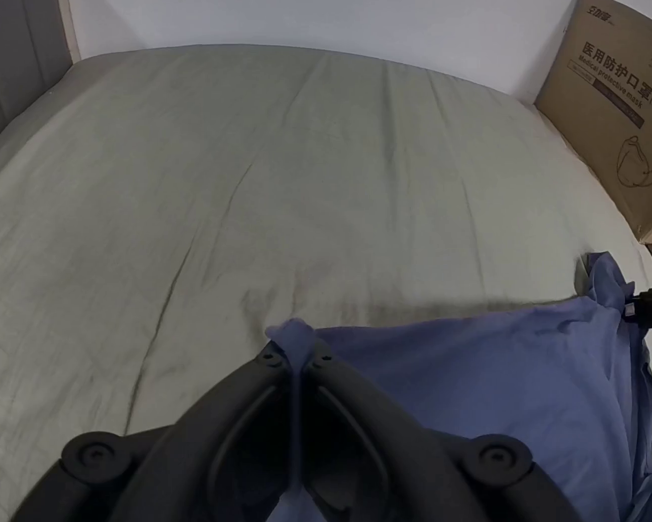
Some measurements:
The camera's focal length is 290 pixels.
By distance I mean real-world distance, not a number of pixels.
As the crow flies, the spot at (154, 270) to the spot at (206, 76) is 42 cm.
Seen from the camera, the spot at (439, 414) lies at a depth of 18 cm.
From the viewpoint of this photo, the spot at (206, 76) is 42 cm away.
